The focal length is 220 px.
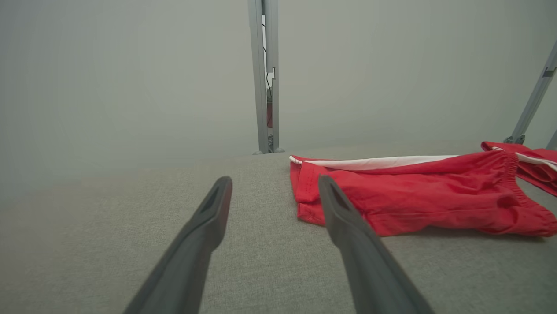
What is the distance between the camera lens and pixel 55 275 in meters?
0.20

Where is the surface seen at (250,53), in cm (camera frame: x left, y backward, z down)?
(7.7, -60.4, -28.5)

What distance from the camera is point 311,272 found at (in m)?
0.19

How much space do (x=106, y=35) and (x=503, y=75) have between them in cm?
122.5

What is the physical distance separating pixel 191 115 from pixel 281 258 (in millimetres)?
563

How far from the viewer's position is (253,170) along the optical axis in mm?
373

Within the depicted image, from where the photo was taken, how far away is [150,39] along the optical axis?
1.800ft

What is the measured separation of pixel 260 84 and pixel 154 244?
0.53 meters

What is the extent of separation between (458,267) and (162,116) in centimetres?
71.6

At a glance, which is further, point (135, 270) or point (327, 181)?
point (135, 270)

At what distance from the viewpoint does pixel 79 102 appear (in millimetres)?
587

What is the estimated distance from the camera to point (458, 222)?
208 mm

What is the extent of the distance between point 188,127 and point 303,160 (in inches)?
18.35

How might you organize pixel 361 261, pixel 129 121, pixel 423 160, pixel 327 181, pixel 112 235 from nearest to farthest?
pixel 361 261 < pixel 327 181 < pixel 112 235 < pixel 423 160 < pixel 129 121

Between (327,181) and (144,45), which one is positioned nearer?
(327,181)

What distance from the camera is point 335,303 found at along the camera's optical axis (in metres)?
0.17

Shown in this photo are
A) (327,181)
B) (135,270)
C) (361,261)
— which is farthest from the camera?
(135,270)

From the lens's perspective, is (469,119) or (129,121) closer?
(129,121)

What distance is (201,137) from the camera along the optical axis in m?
0.69

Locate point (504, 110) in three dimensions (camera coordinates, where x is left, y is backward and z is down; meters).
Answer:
(-0.859, -0.784, -0.177)

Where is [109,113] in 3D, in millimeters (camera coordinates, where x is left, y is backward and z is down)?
(484, -612, -125)

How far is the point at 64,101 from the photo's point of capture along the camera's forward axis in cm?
57.8

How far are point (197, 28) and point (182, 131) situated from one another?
28.7 cm
